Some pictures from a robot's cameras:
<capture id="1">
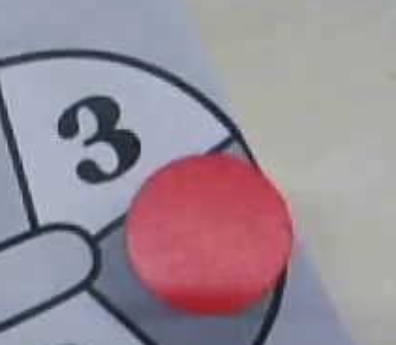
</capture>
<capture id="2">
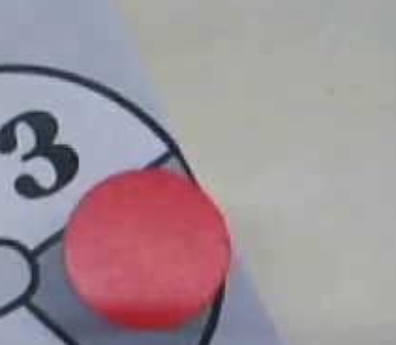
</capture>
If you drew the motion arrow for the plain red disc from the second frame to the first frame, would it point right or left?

Right.

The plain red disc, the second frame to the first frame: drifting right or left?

Right.

